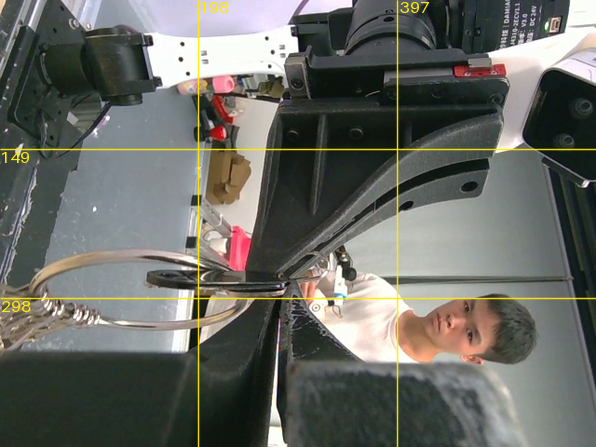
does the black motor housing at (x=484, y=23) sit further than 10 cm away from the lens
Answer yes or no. Yes
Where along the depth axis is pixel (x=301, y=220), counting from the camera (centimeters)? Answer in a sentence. Pixel (x=301, y=220) sits 15.3 cm from the camera.
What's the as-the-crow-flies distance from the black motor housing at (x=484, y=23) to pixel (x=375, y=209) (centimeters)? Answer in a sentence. From the black motor housing at (x=484, y=23) to pixel (x=375, y=209) it is 13.2 cm.
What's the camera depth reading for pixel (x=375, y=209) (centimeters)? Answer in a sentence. The distance between the lens and pixel (x=375, y=209) is 16.5 cm.
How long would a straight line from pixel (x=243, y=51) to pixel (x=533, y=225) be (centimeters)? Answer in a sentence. The straight-line distance between pixel (x=243, y=51) and pixel (x=533, y=225) is 318.6 cm.
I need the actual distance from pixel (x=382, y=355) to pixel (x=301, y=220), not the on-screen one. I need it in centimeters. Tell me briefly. Straight-line distance, pixel (x=382, y=355) to pixel (x=301, y=220): 103.0 cm.
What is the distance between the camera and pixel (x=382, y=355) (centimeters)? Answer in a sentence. The distance between the lens and pixel (x=382, y=355) is 107.8 cm.
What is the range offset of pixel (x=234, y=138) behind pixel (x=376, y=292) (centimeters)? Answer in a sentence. The difference in camera distance, pixel (x=234, y=138) minus pixel (x=376, y=292), is 182.0 cm.
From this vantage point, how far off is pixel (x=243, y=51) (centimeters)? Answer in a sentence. The depth of pixel (x=243, y=51) is 47.0 cm.
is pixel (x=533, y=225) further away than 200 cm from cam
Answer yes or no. Yes
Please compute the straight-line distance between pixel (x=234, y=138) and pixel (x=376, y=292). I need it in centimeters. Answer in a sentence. A straight line from pixel (x=234, y=138) to pixel (x=376, y=292) would be 220.5 cm long.
